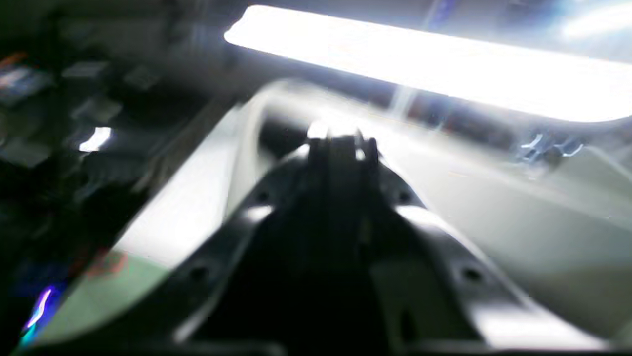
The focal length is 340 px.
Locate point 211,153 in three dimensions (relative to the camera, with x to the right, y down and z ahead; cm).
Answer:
(-30.6, -7.4, 101.9)

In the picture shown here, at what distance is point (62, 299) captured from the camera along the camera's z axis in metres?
0.611

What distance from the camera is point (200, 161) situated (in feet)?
3.207

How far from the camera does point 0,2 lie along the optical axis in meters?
0.993

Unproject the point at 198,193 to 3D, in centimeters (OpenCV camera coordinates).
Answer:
(-29.2, 3.9, 87.5)

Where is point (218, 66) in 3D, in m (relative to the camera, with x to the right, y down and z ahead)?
(-0.331, -0.382, 1.172)

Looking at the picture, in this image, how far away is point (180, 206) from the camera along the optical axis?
0.829m

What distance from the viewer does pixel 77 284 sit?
63.6cm

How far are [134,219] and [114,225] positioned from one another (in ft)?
0.127

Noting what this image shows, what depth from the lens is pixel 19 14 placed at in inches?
40.91

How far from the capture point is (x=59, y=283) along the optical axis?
0.633 meters

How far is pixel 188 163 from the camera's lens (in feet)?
3.150

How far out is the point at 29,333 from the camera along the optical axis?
0.558 m
